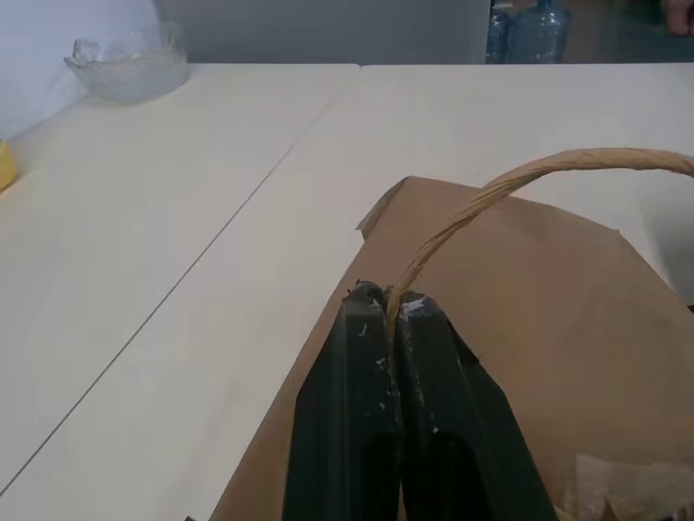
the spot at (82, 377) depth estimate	0.251 metres
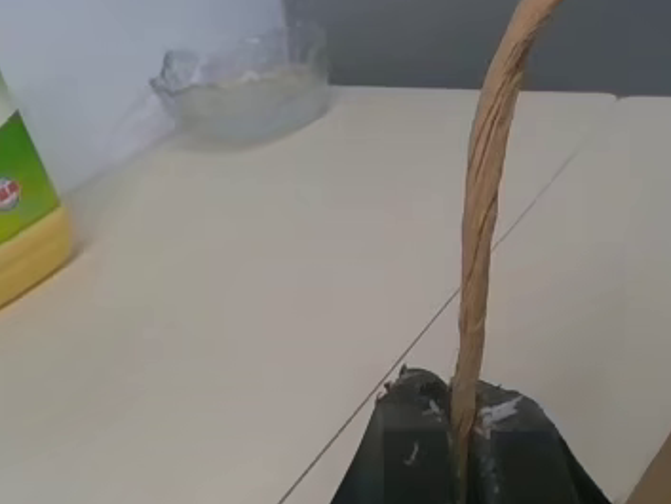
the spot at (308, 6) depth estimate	0.779 metres
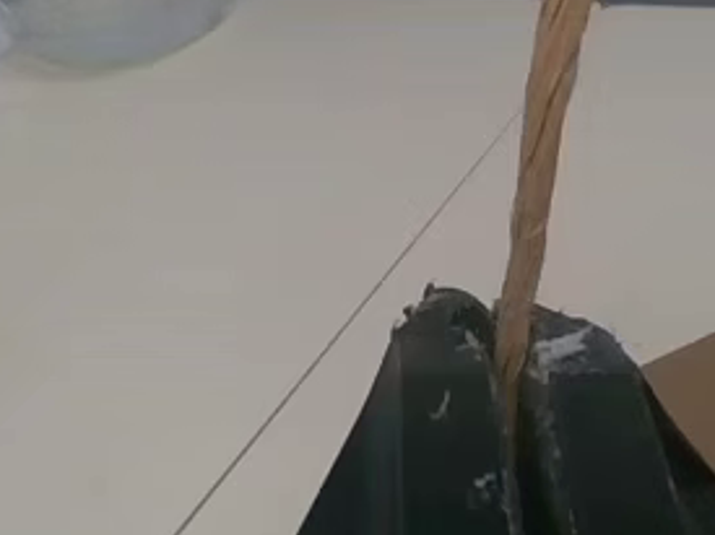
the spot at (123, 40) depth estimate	0.644 metres
